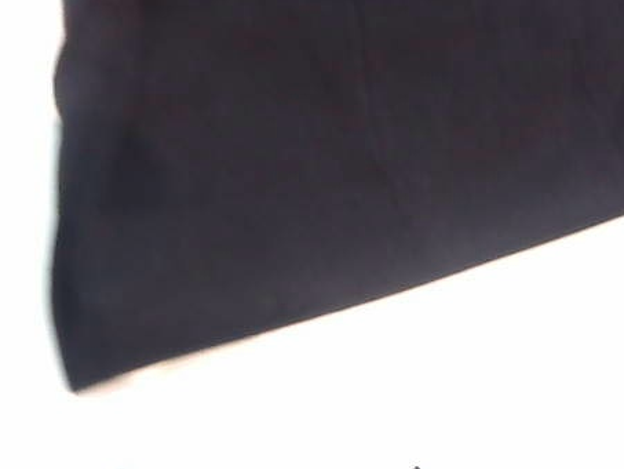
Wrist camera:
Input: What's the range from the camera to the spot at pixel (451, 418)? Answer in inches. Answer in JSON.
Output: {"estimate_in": 10.1}
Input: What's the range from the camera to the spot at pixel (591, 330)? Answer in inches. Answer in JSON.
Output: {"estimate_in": 12.3}
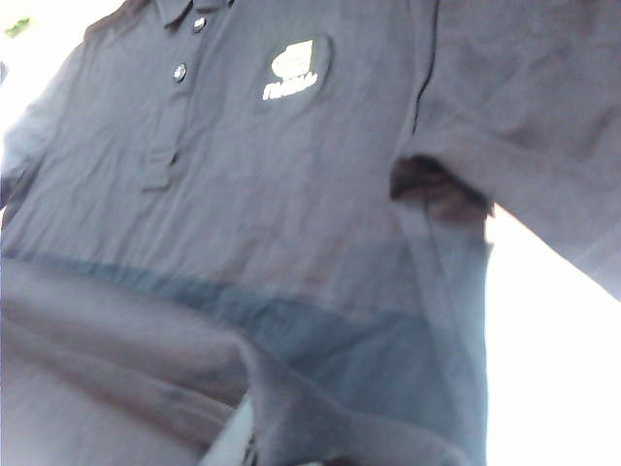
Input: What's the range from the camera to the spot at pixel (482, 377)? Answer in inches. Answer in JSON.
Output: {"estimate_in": 5.9}
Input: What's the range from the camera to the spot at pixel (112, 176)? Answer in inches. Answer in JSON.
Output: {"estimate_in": 13.7}
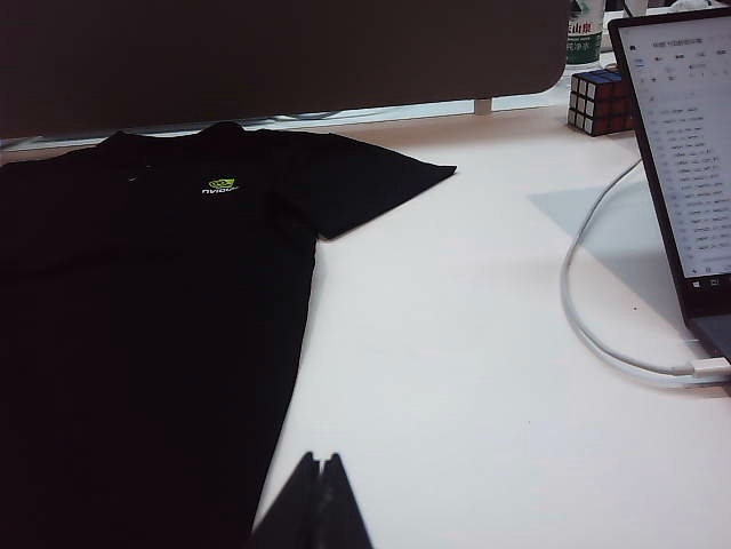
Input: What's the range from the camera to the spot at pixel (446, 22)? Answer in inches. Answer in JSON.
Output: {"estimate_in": 24.5}
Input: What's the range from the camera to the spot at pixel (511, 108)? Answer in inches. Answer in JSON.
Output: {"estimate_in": 28.2}
